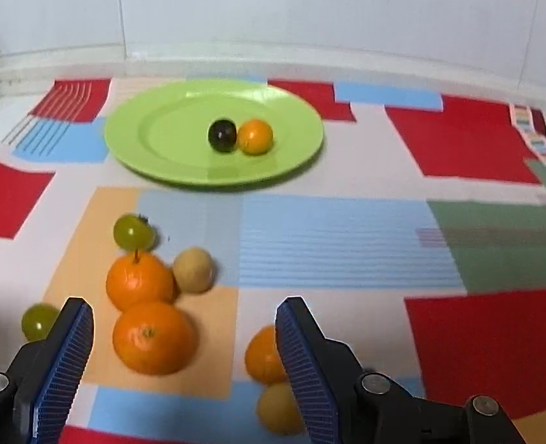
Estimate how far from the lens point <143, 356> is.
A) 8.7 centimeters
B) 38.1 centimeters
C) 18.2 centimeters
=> C) 18.2 centimeters
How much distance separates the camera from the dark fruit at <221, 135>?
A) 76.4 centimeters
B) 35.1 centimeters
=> B) 35.1 centimeters
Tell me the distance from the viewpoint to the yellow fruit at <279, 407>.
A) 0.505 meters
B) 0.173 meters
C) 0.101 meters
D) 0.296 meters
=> B) 0.173 meters
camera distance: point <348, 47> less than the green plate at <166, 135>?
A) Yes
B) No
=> B) No
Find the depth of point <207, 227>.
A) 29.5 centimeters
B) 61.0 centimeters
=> A) 29.5 centimeters
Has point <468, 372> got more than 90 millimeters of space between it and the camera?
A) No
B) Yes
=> B) Yes
